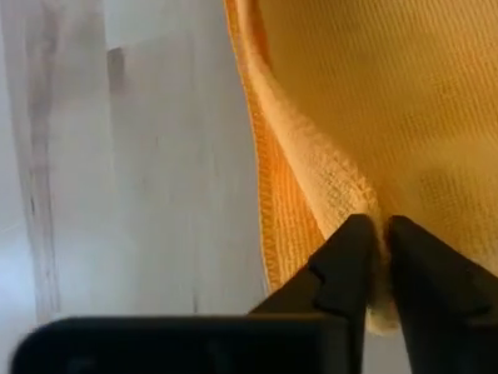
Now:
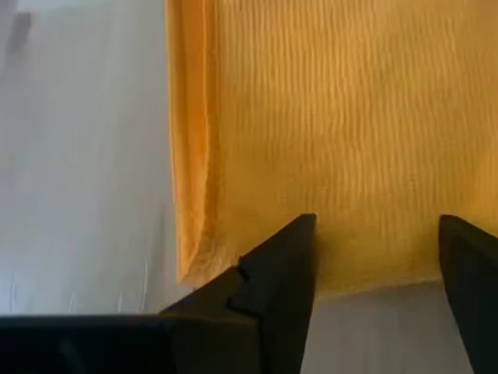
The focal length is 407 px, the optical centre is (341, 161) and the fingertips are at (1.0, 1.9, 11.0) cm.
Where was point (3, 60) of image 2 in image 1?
[110, 96]
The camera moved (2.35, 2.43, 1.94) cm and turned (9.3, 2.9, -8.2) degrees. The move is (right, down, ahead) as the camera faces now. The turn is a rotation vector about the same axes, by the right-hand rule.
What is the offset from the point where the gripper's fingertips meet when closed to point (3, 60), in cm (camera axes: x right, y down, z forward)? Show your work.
Same point in image 1: (110, 96)
Lens distortion: small
With the camera's turn undone = (110, 96) rotated by (-9.3, -2.9, 8.2) degrees = (94, 127)
Shift in x = 94 − 3 = 91 px
Pixels from centre = 94 − 341 = -247 px
Depth = (focal length × move right − pixels from centre × move ahead) / shift = (407 × 2.35 − (-247) × 1.94) / 91 = (956.45 − (-479.18)) / 91 = 1435.63 / 91 = 15.8 cm
Right of the camera ≈ -13.3 cm
Down from the camera ≈ -4.0 cm
Offset = (right, down, depth) − fingertips = (-13.3, -4.0, 15.8) − (1.0, 1.9, 11.0) = (-14.3, -5.9, 4.8) cm
Is that point where the fingertips would close? no
